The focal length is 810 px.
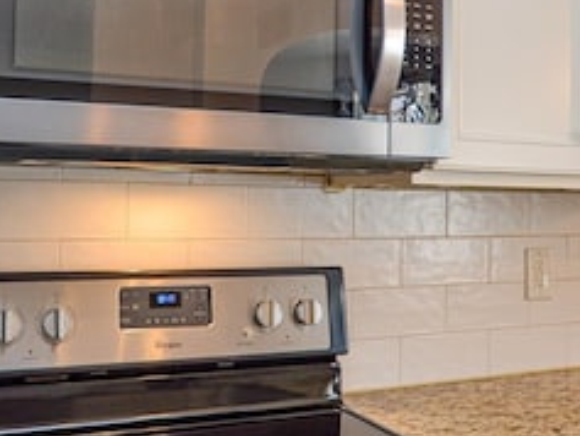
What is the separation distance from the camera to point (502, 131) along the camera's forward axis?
57.0 inches

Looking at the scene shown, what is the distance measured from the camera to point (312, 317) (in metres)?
1.53

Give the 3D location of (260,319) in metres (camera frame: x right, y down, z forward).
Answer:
(-0.06, 0.18, 1.47)

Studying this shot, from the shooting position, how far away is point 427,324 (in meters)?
1.76

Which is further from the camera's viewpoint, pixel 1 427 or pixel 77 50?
pixel 1 427

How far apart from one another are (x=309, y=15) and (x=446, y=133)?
0.96ft

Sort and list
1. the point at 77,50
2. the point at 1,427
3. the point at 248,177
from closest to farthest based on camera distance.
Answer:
the point at 77,50, the point at 1,427, the point at 248,177

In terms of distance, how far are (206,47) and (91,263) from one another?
49 cm

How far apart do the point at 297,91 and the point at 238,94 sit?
3.7 inches

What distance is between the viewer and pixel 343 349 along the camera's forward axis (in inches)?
60.9

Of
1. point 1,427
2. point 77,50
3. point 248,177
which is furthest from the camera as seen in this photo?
point 248,177

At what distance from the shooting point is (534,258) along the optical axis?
1903mm

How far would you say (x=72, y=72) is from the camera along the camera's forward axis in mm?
1019

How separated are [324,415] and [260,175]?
458mm

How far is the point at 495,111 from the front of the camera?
4.72 feet

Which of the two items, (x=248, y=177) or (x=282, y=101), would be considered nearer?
(x=282, y=101)

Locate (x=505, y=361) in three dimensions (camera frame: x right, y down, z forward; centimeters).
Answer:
(47, 31, 186)

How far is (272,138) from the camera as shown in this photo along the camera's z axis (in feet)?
3.75

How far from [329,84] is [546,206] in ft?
3.01

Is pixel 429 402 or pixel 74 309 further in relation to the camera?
pixel 429 402

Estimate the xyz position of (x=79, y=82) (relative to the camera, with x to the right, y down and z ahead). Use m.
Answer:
(-0.27, -0.18, 1.02)

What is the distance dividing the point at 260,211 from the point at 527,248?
0.69 meters

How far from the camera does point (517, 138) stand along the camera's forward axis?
146cm
